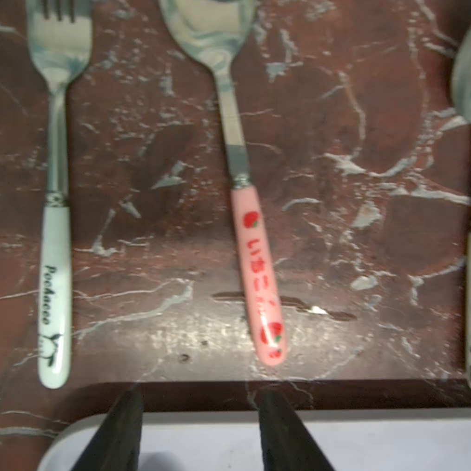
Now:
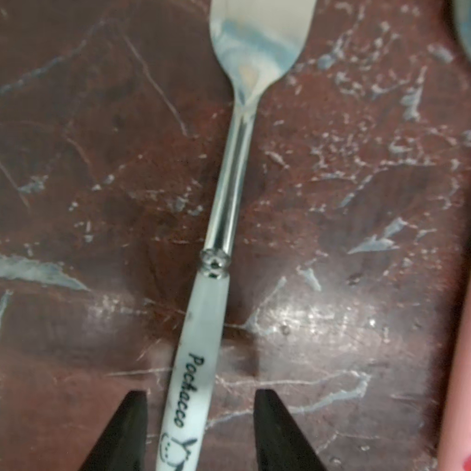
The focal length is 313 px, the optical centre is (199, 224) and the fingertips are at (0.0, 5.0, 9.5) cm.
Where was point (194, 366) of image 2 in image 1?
[50, 274]
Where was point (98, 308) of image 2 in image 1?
out of view
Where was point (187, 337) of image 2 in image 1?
[44, 254]
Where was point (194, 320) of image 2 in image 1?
[46, 240]
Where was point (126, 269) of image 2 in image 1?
[1, 213]
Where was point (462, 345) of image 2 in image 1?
[238, 245]
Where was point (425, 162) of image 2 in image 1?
[186, 122]
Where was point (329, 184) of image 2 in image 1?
[127, 142]
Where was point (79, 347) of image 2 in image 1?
out of view
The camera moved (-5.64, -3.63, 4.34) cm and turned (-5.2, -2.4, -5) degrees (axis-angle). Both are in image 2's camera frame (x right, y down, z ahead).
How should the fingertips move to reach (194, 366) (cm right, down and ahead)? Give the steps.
Same point in image 1: (50, 274)
Lens distortion: small
With the camera's turn undone = (50, 274) rotated by (5.2, 2.4, 5) degrees = (64, 232)
Parallax in y = 232 - 366 = -134 px
Pixels from centre = 232 - 224 = 8 px
Depth = (focal length × move down - pixels from centre × move ahead) / parallax = (313 × (-3.63) - 8 × 4.34) / (-134) = (-1136.19 - 34.72) / (-134) = -1170.91 / (-134) = 8.7 cm
Right of the camera ≈ -0.1 cm
Down from the camera ≈ 3.7 cm
Offset = (right, down, depth) - fingertips = (-0.1, 3.7, 8.7) - (0.0, 5.0, 9.5) = (-0.1, -1.3, -0.8) cm
Between the fingers? maybe
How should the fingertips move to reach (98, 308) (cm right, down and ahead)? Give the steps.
Same point in image 1: out of view, so can't triangulate
Depth by eye ≈ 9.7 cm
Right of the camera ≈ -3.1 cm
Down from the camera ≈ 2.4 cm
Offset = (right, down, depth) - fingertips = (-3.1, 2.4, 9.7) - (0.0, 5.0, 9.5) = (-3.1, -2.6, 0.2) cm
Between the fingers? no
